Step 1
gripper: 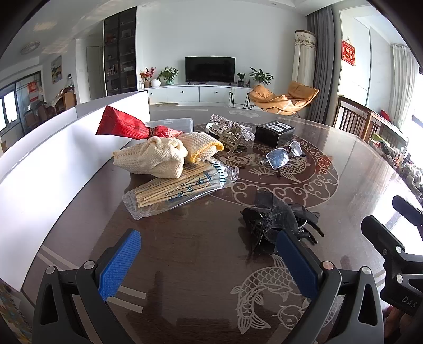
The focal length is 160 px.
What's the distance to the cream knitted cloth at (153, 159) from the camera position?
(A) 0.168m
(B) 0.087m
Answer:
A
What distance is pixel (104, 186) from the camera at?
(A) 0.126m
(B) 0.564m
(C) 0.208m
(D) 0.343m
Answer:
C
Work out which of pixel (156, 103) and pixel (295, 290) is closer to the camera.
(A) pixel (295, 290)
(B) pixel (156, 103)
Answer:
A
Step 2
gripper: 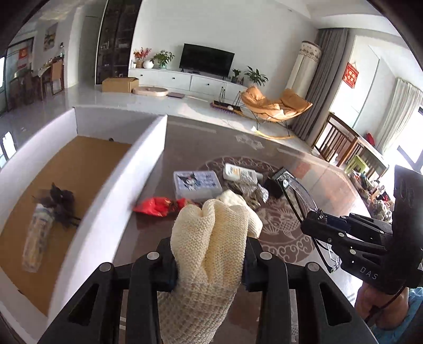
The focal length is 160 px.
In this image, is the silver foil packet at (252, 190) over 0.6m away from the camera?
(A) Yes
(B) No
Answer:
B
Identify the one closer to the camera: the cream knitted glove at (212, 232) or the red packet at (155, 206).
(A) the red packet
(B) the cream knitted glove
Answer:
B
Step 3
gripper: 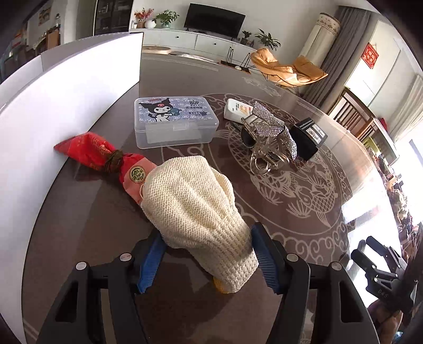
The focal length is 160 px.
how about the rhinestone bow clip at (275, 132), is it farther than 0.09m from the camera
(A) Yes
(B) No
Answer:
A
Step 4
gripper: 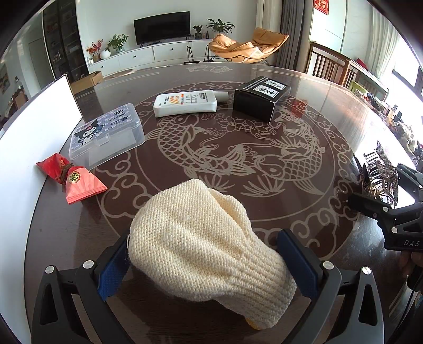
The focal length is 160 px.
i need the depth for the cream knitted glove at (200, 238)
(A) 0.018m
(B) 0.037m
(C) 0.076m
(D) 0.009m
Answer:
C
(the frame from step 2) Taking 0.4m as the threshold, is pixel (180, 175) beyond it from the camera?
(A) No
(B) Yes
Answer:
A
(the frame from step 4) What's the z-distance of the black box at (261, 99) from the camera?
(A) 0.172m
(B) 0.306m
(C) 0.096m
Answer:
A
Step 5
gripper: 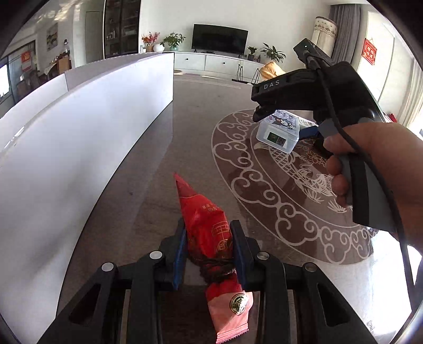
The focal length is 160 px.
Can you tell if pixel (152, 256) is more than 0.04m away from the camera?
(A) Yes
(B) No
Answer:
A
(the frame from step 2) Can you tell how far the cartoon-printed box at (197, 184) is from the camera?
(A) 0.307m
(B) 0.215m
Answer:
A
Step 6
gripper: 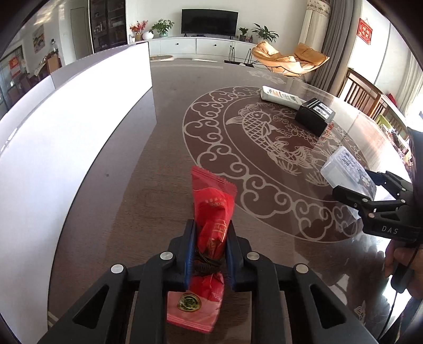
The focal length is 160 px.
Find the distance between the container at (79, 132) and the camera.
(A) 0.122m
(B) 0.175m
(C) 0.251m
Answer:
A
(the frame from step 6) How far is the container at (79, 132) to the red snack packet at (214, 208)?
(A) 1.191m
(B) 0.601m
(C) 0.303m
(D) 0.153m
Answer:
D
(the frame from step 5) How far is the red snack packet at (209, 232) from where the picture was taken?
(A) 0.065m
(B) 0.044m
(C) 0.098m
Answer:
C
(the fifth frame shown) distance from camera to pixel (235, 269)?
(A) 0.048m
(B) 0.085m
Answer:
B
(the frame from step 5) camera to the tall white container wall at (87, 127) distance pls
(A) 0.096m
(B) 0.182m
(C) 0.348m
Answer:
A
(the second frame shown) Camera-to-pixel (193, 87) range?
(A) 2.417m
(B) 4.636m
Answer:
A
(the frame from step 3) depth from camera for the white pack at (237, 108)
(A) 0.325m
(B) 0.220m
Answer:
B
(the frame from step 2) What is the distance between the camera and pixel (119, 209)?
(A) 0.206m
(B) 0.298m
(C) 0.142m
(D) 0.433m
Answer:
A
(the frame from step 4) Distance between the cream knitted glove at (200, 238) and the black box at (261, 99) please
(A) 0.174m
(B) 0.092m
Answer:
A
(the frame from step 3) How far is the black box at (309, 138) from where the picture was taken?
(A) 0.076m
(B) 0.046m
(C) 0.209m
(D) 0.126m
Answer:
C
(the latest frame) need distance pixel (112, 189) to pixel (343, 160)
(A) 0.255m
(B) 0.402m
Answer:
A
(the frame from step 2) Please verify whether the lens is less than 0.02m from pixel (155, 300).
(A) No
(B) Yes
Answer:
A
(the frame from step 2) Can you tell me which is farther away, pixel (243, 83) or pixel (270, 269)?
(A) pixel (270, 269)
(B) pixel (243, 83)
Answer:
B
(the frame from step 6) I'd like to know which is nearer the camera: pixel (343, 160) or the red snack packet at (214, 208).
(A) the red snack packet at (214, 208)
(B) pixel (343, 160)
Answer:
A
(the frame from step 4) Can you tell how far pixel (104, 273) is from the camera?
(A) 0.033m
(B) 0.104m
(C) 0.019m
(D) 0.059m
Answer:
D
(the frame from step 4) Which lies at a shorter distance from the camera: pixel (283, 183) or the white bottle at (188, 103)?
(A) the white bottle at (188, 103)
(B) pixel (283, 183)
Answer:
B
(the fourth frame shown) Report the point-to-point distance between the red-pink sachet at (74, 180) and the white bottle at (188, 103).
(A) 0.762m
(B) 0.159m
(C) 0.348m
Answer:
B
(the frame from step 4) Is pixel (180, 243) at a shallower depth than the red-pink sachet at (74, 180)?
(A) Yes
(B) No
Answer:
A
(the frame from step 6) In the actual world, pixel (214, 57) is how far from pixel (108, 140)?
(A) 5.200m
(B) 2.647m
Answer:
B
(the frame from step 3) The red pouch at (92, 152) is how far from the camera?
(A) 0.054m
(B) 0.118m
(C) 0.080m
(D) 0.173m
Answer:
B
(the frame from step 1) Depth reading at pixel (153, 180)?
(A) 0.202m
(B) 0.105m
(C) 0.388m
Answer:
A
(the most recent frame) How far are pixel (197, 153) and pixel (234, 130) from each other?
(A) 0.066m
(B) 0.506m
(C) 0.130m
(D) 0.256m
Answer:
A
